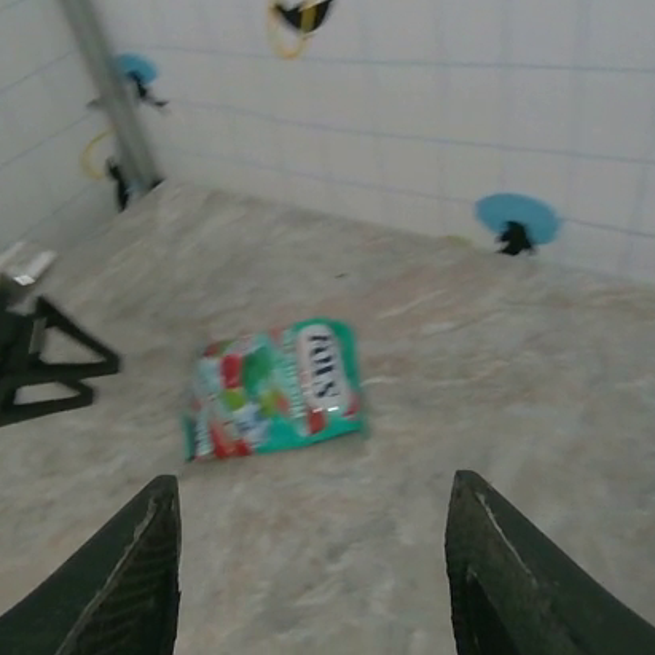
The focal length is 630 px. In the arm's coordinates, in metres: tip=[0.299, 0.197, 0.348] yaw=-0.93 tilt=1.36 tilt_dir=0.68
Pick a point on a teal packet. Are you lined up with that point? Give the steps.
Teal packet: pixel (276, 389)
Spot straight below the gripper: below the picture
Gap right in the picture ≈ -0.093 m
Gap up in the picture ≈ 0.307 m
Picture right, in the arm's axes = (cos(yaw), sin(yaw)) = (cos(-0.93), sin(-0.93)) = (0.598, -0.802)
Picture up, in the arm's axes = (-sin(yaw), cos(yaw)) = (0.802, 0.598)
Move = gap right × picture right + gap up × picture up = -0.093 × (0.598, -0.802) + 0.307 × (0.802, 0.598) = (0.191, 0.258) m
Target = tip + move = (0.299, 0.197) + (0.191, 0.258) = (0.490, 0.455) m
Length of the move = √(0.191² + 0.258²) = 0.321 m
Lined up (within 0.02 m)? 0.321 ≥ 0.02, so no
